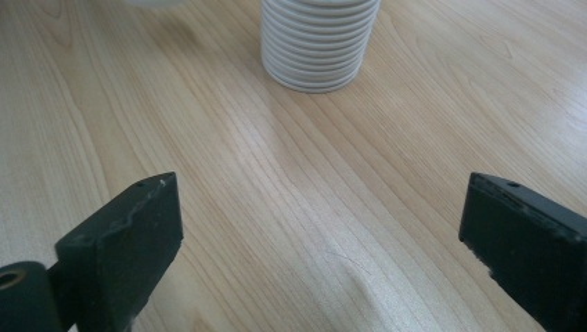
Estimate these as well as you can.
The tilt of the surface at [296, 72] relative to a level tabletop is 89°.
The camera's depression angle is 60°.
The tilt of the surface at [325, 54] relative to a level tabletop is 89°.
